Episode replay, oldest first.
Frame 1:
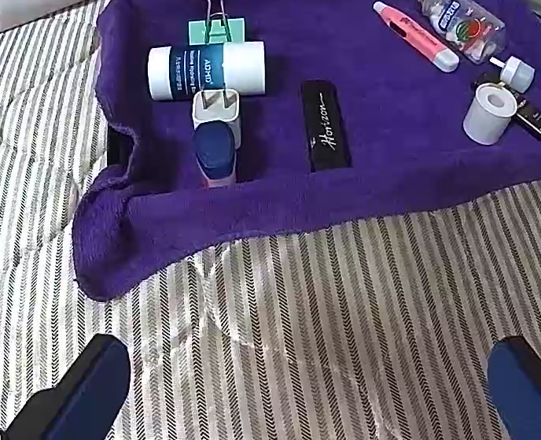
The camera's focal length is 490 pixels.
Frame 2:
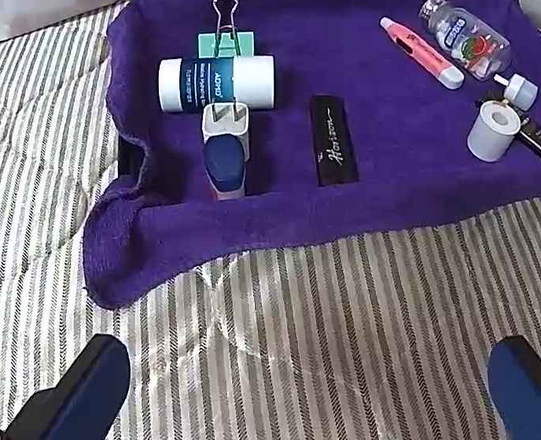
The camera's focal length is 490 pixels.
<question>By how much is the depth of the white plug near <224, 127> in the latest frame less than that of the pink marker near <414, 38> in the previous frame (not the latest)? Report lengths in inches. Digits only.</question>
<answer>2.3</answer>
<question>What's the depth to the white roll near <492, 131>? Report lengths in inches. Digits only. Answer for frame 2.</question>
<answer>11.3</answer>
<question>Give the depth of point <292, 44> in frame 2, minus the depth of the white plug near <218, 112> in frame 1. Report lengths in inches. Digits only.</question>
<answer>3.4</answer>
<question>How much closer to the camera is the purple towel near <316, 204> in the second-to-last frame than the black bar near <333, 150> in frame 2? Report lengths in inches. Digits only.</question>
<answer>1.5</answer>
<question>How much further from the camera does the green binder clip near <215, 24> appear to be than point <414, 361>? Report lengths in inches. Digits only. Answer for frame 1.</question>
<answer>3.7</answer>
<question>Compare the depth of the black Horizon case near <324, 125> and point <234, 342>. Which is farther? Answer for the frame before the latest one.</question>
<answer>black Horizon case near <324, 125></answer>
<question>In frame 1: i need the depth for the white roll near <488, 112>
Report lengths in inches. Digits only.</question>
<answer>11.0</answer>
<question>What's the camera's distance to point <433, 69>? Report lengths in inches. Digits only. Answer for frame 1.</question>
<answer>13.2</answer>
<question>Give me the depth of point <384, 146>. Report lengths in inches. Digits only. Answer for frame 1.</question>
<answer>11.8</answer>
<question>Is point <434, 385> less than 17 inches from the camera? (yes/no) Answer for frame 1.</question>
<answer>yes</answer>
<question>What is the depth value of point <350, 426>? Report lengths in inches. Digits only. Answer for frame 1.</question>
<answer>8.6</answer>
